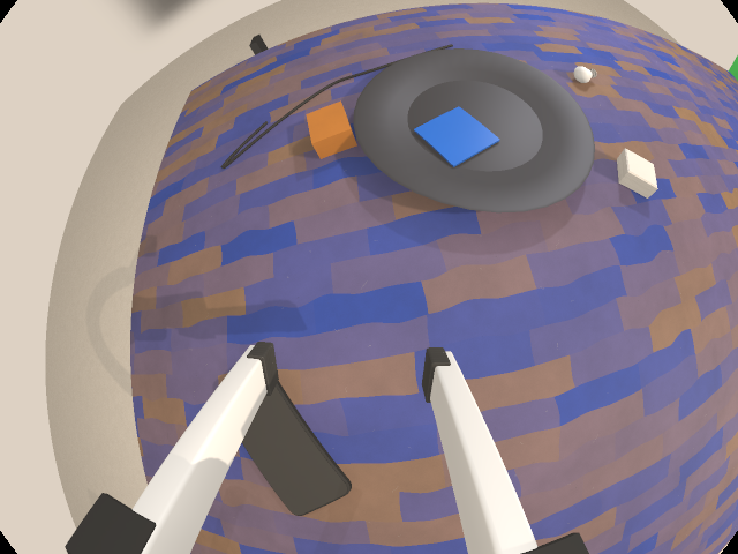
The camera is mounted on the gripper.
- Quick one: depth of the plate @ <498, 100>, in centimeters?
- Somewhere near 25.1 centimeters.
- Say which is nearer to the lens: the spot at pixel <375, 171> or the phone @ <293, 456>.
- The phone @ <293, 456>, it seems.
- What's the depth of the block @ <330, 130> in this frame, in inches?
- Depth: 10.1 inches.
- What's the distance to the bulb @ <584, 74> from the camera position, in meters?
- I'd say 0.222 meters.
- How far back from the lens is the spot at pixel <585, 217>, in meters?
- Estimated at 0.200 meters.
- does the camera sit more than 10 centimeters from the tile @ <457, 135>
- yes
